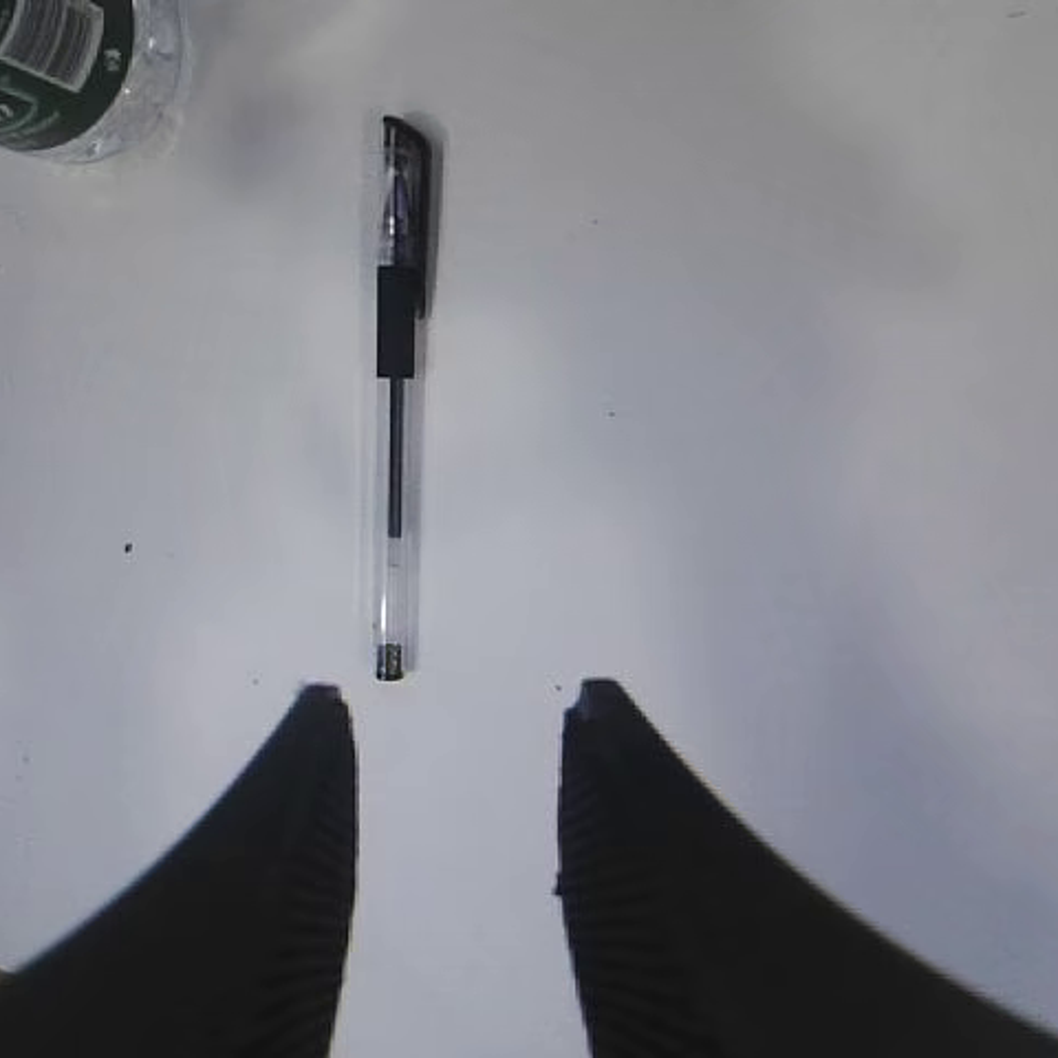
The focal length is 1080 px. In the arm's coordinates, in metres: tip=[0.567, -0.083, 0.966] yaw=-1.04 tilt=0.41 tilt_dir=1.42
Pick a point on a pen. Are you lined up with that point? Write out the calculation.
Pen: at (404, 148)
Spot straight below the gripper: (645, 478)
Offset right in the image ≈ -0.065 m
Offset up in the image ≈ 0.085 m
Image right, in the arm's axes = (cos(yaw), sin(yaw)) = (cos(-1.04), sin(-1.04)) = (0.506, -0.862)
Image up, in the arm's axes = (-sin(yaw), cos(yaw)) = (0.862, 0.506)
Move = offset right × image right + offset up × image up = -0.065 × (0.506, -0.862) + 0.085 × (0.862, 0.506) = (0.040, 0.099) m
Goal = tip + move = (0.567, -0.083) + (0.040, 0.099) = (0.607, 0.016) m
Distance to move = √(0.040² + 0.099²) = 0.107 m
Lined up (within 0.02 m)? 0.107 ≥ 0.02, so no
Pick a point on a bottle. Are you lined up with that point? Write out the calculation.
Bottle: at (51, 78)
Spot straight below the gripper: (645, 478)
Offset right in the image ≈ -0.140 m
Offset up in the image ≈ 0.098 m
Image right, in the arm's axes = (cos(yaw), sin(yaw)) = (cos(-1.04), sin(-1.04)) = (0.506, -0.862)
Image up, in the arm's axes = (-sin(yaw), cos(yaw)) = (0.862, 0.506)
Move = offset right × image right + offset up × image up = -0.140 × (0.506, -0.862) + 0.098 × (0.862, 0.506) = (0.014, 0.170) m
Goal = tip + move = (0.567, -0.083) + (0.014, 0.170) = (0.581, 0.087) m
Distance to move = √(0.014² + 0.170²) = 0.171 m
Lined up (within 0.02 m)? 0.171 ≥ 0.02, so no
